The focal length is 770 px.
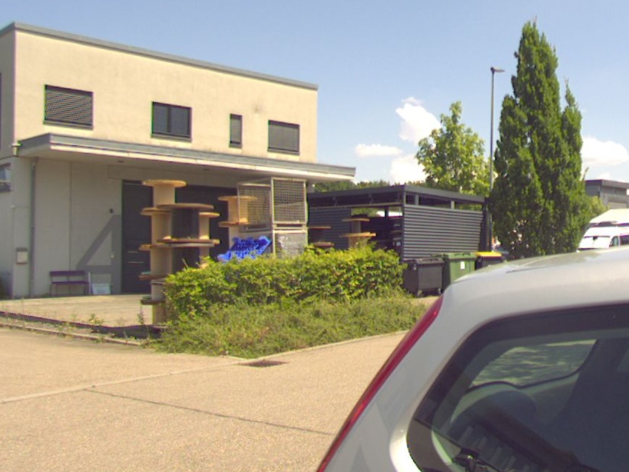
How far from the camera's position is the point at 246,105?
33.5 metres

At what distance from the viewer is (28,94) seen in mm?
28490

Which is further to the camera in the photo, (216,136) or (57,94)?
(216,136)

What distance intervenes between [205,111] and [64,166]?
6.01 meters

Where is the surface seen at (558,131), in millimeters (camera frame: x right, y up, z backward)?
(8407, 3517, -25459)

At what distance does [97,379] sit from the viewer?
9.94 meters

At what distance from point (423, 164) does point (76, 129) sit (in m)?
14.3

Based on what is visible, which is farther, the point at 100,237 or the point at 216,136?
the point at 216,136

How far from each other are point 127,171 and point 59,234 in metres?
3.34

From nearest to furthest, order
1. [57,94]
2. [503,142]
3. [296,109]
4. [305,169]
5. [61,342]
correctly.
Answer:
[61,342] < [503,142] < [57,94] < [305,169] < [296,109]

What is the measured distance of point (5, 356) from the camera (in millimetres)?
13171

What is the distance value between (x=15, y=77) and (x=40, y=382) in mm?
20854

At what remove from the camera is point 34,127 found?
28.6m

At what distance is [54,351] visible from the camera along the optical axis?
13688mm

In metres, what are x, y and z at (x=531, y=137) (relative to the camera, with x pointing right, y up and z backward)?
(7.53, 3.36, -25.84)

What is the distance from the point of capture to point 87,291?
2931 centimetres

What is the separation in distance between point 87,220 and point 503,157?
49.8 ft

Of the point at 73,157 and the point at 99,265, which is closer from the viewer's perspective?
the point at 73,157

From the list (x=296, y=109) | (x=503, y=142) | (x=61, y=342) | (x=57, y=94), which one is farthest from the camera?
(x=296, y=109)

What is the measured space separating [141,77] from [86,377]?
22.4 m

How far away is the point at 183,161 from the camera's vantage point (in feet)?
93.4

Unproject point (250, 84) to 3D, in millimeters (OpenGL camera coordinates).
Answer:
(-2536, 6281, -33666)

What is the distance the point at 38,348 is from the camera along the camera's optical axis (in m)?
14.4
